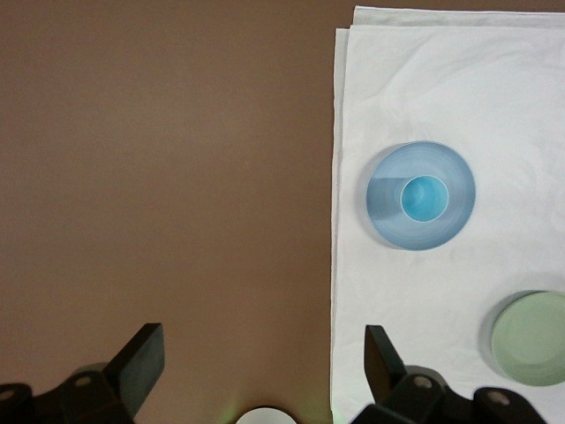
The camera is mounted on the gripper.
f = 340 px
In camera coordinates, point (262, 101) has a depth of 60.9cm.
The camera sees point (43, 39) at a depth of 59.4cm.
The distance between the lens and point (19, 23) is 59.0cm.
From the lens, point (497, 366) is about 68.9cm away.
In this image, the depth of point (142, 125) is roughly 61.7cm.
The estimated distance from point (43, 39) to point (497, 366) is 105.6cm.
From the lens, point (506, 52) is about 59.2cm away.
